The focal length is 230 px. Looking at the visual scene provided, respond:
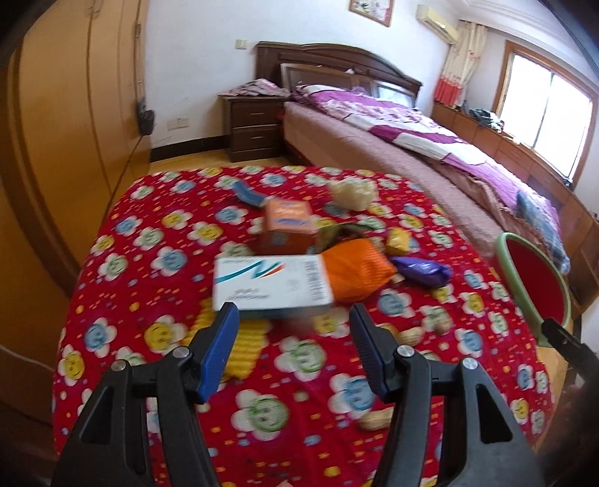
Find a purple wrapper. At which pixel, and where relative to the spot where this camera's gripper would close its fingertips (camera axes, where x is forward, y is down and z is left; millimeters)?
(423, 271), offset (89, -10, -136)

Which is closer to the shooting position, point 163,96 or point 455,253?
point 455,253

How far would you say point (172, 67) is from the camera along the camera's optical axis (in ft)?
3.72

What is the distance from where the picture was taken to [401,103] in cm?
212.8

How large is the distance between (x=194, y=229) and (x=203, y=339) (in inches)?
8.04

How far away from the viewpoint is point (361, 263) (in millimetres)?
199

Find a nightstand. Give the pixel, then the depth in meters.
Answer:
(255, 127), 1.514 meters

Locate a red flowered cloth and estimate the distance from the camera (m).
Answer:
[157, 270], 0.208 m

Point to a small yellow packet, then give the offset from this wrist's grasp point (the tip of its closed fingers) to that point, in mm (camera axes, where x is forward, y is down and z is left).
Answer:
[399,240], offset (131, -44, -125)

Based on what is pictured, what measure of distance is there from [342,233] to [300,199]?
123 mm

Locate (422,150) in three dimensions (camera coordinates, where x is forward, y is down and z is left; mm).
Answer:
(895, -459, -588)

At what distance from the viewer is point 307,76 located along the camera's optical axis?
5.084ft

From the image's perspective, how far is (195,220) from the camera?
271 millimetres

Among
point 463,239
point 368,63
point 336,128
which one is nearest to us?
point 463,239

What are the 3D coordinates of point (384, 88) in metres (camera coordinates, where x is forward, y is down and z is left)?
(1.944, -1.741, -0.954)

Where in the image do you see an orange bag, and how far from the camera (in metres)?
(354, 272), 0.197 metres

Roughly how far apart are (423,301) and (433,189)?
0.68 metres

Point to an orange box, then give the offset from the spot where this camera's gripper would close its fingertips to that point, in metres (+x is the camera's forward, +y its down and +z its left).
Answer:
(288,225), offset (0.084, -0.056, 0.007)

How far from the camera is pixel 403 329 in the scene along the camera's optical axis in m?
0.19

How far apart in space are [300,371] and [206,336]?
101mm

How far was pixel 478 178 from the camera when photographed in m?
0.67

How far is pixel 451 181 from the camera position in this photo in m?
0.79

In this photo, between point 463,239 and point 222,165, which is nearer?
point 463,239
